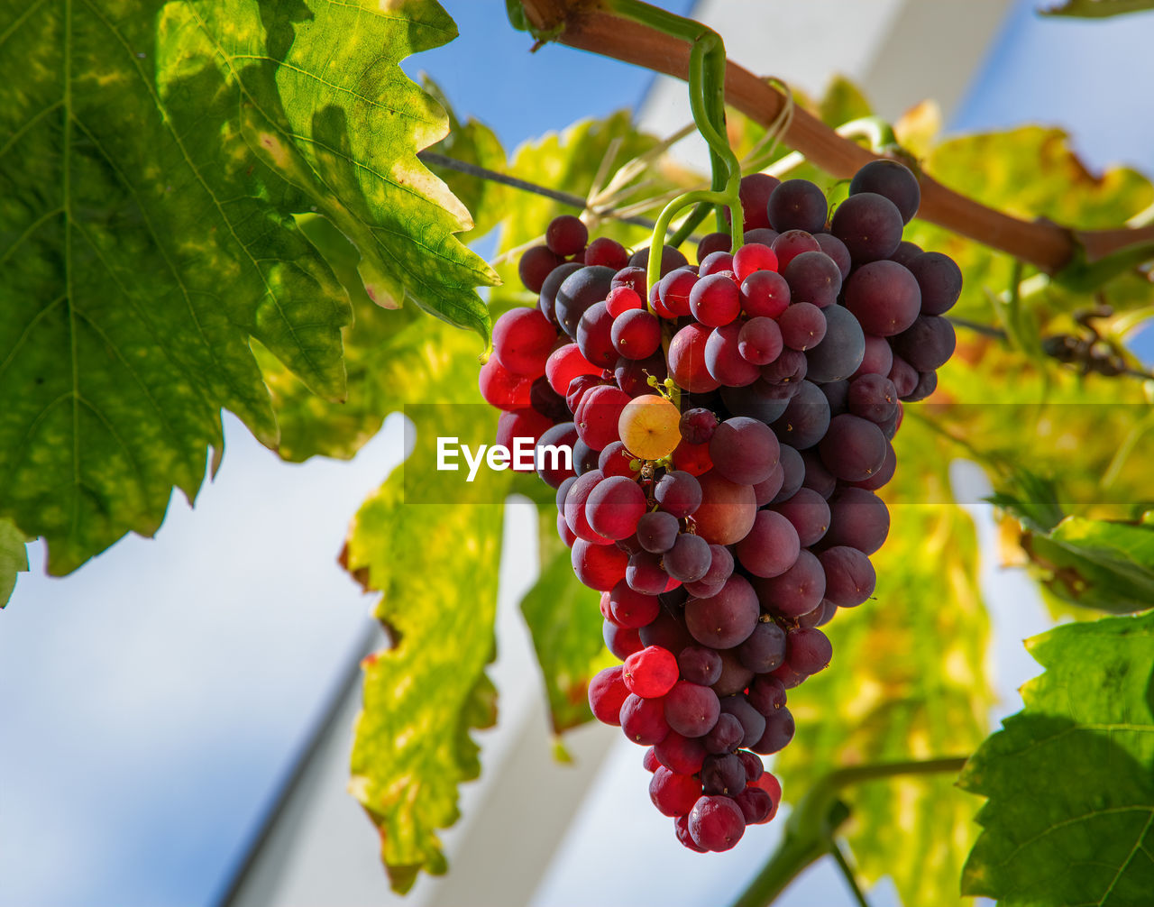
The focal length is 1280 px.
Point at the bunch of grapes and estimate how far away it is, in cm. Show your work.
Location: (725, 461)
Edge pixels: (679, 839), (766, 179)
Span in the image = √((766 − 679)² + (839 − 179)²) = 666 px
True span ≈ 15.6 cm
Distance from the camera = focal length × true span / span in the image = 1280 × 15.6 / 666 = 30.0 cm
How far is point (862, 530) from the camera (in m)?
0.31
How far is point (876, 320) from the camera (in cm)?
30.8
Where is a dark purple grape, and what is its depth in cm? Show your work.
Location: (724, 615)
Edge pixels: (692, 636), (755, 593)
Span in the image = √((755 − 692)² + (636 − 593)²) = 76 px
True span ≈ 1.7 cm
Distance from the camera = focal length × true span / span in the image = 1280 × 1.7 / 76 = 28.6 cm
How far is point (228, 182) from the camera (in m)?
0.35
